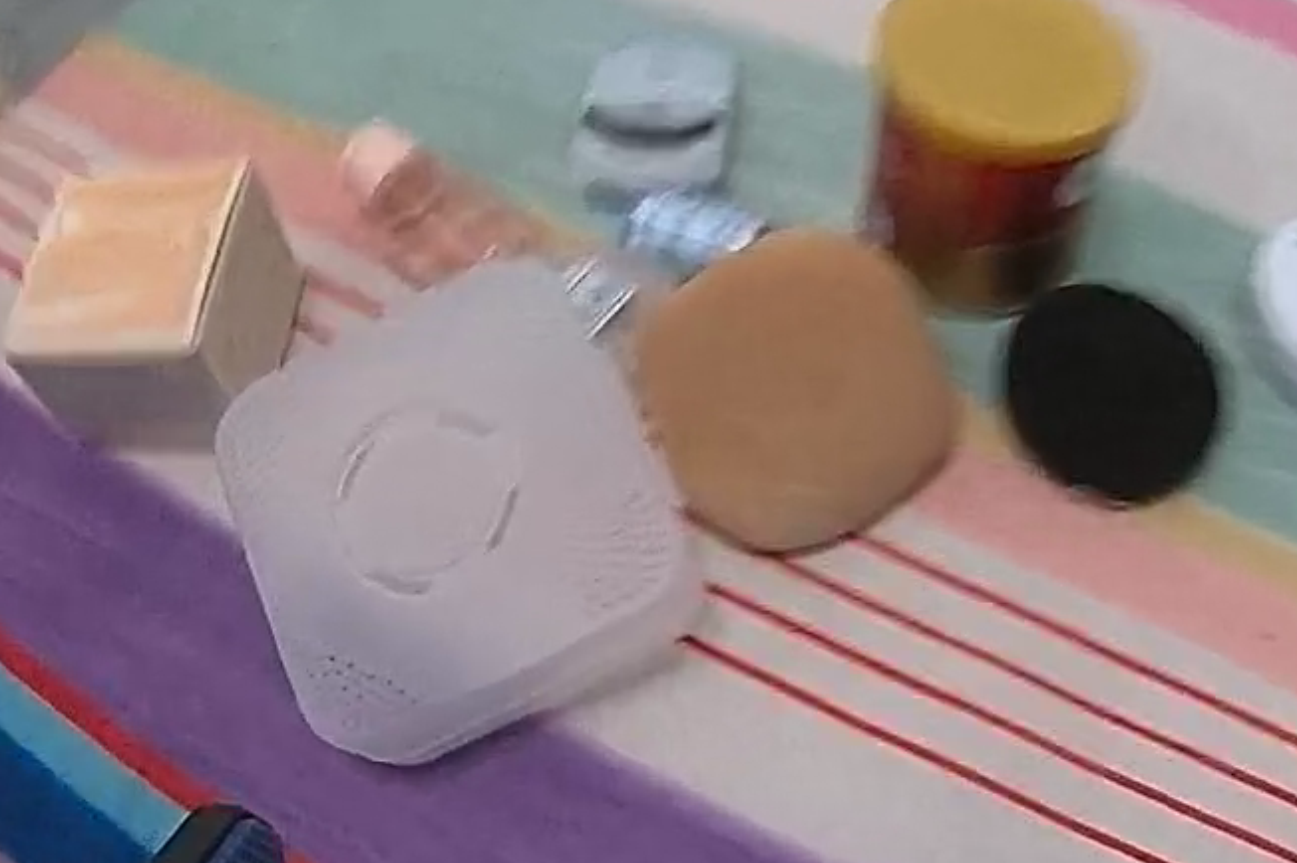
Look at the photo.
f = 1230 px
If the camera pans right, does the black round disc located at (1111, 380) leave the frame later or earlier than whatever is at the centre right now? Later
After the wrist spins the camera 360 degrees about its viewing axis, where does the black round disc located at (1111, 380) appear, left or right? Right
